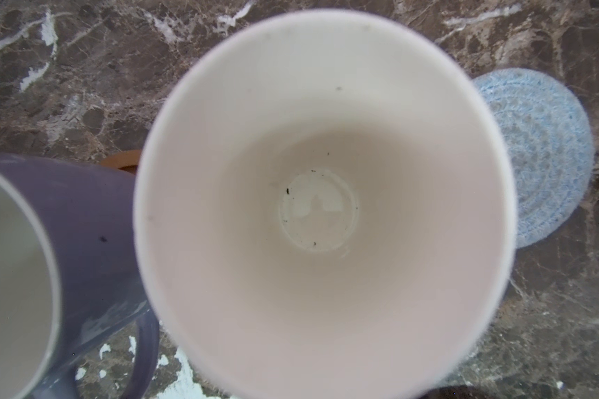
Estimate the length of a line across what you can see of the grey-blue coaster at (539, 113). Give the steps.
Actual size ≈ 9.4 cm
Opposite edges: (522, 68), (562, 222)
Size in the image = √((562 − 522)² + (222 − 68)²) = 159 px
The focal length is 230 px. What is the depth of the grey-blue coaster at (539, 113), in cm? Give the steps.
Depth = focal length × actual size ÷ size in the image = 230 × 9.4 ÷ 159 = 13.6 cm
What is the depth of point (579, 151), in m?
0.145
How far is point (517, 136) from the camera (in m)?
0.147
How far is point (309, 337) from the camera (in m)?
0.071
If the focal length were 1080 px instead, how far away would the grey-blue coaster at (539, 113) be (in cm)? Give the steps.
Depth = focal length × actual size ÷ size in the image = 1080 × 9.4 ÷ 159 = 63.8 cm
